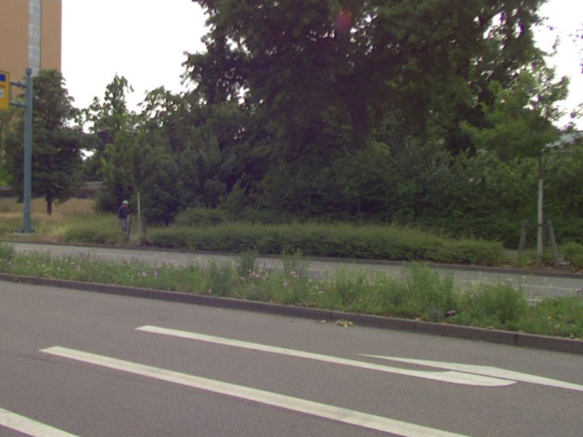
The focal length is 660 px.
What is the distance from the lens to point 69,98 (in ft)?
152

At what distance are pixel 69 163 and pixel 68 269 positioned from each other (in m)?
37.2

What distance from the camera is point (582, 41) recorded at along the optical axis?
79.8 ft

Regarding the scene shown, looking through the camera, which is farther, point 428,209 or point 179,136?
point 179,136

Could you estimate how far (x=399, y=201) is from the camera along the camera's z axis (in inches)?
1033

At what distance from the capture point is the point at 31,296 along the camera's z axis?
9803 millimetres

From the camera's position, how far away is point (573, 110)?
18.1 m

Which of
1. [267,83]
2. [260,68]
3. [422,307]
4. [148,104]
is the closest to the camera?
[422,307]

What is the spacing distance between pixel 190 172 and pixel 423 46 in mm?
14158

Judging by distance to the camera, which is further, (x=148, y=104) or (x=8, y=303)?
(x=148, y=104)

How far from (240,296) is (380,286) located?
1.86 m

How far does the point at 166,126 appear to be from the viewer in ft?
127

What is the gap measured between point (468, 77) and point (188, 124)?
20.2 meters

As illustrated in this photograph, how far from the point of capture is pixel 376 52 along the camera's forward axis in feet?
88.2

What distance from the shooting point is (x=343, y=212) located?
90.9 ft

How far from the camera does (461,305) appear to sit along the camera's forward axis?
8.07m

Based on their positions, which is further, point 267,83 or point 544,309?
point 267,83

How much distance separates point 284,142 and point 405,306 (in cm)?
3201

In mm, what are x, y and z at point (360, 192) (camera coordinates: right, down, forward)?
(2613, -1005, 26959)

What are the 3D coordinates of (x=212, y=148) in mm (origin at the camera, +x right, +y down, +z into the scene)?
(-4965, -4276, 41041)

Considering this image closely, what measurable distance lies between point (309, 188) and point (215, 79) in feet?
22.4

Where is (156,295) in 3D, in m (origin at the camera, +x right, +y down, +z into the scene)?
(-1.97, 1.10, 9.47)

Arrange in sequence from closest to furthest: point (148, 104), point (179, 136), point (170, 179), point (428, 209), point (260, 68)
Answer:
point (428, 209) < point (260, 68) < point (170, 179) < point (179, 136) < point (148, 104)
